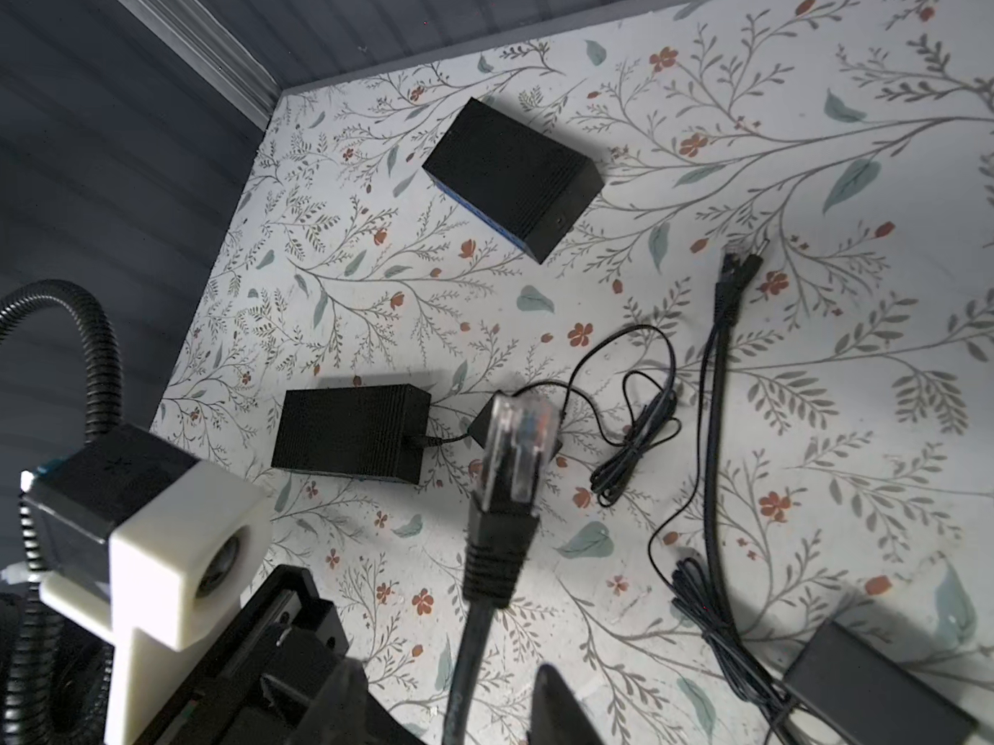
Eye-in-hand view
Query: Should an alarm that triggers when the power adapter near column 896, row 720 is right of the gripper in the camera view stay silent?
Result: no
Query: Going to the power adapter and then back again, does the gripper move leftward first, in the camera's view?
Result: no
